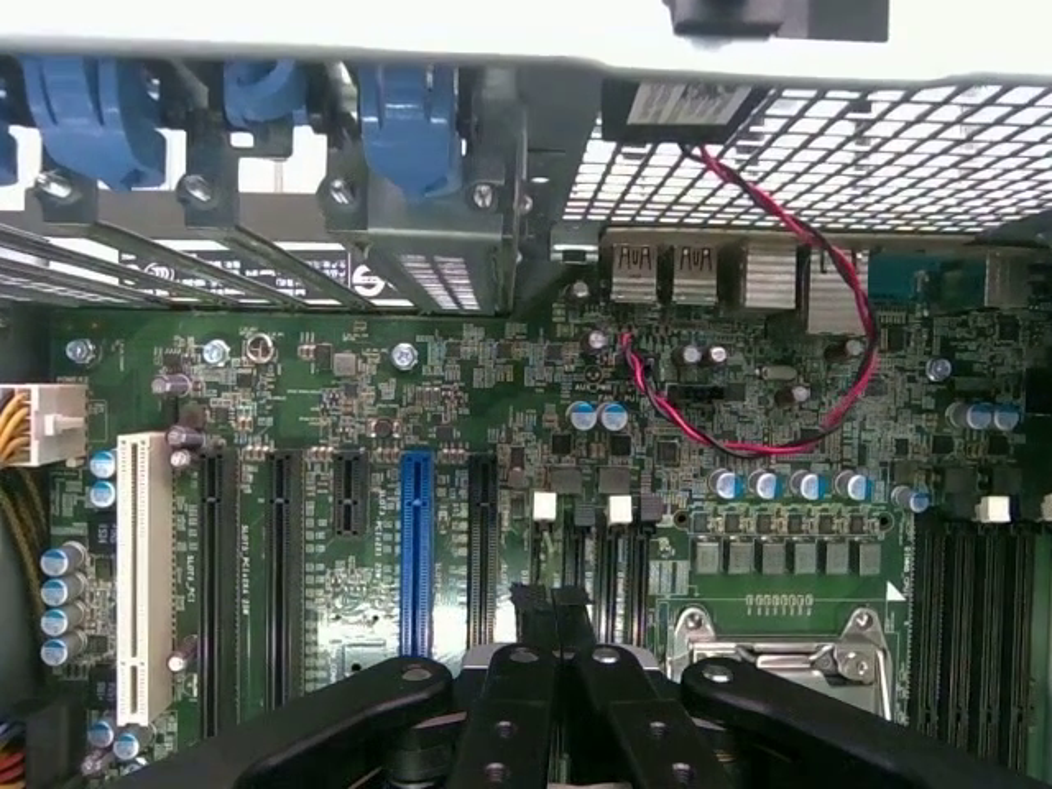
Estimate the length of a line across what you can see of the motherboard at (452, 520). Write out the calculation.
Physical size ≈ 30.6 cm
Opposite edges: (54, 542), (1018, 489)
Size in pixels = √((1018 - 54)² + (542 - 489)²) = 965 px
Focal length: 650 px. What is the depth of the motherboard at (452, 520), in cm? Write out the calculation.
Depth = focal length · physical size / size in pixels = 650 · 30.6 / 965 = 20.6 cm
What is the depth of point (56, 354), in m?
0.200
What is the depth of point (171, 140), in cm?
9.0
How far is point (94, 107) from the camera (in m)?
0.079
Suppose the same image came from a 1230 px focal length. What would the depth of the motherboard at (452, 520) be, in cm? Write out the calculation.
Depth = focal length · physical size / size in pixels = 1230 · 30.6 / 965 = 39.0 cm
